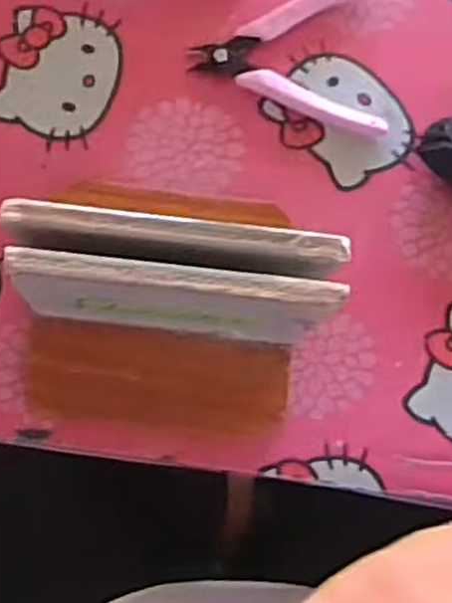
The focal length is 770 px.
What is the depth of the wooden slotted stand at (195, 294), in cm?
38.5
